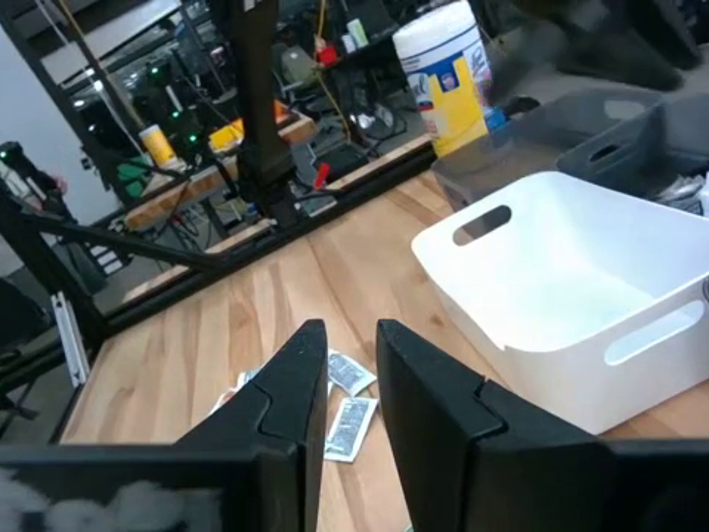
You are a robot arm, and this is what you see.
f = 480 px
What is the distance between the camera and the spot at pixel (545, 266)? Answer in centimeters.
approx. 43.2cm
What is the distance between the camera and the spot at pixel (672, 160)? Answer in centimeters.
approx. 46.0cm
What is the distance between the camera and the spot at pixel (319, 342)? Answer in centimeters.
approx. 9.2cm
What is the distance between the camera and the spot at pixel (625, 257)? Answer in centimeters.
approx. 37.0cm
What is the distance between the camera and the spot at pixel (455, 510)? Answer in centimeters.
approx. 6.7cm
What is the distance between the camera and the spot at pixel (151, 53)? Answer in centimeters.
approx. 269.2cm
